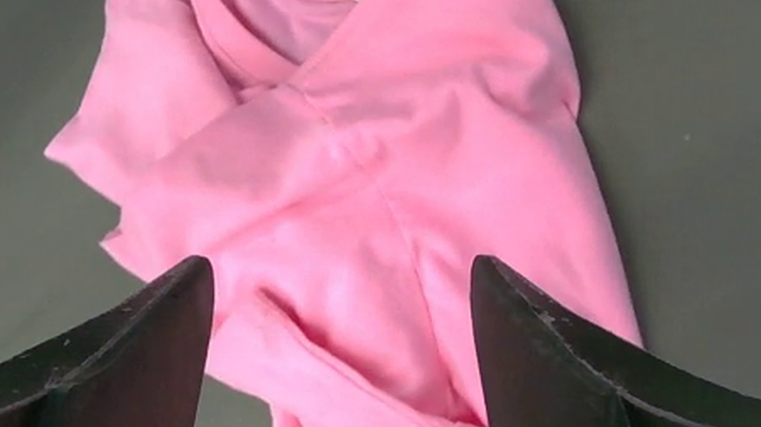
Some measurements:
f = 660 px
From the tips of the fingers, how far forward along the approach axis is the pink cloth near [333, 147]? A rough figure will do.
=> 11 centimeters.
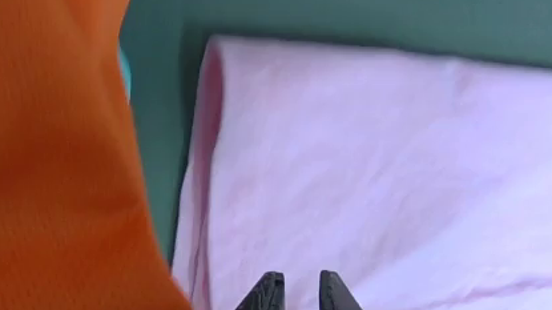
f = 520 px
From the tips of the fingers, how far forward along the approach axis is the pink cloth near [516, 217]? A rough figure will do.
=> 11 centimeters.
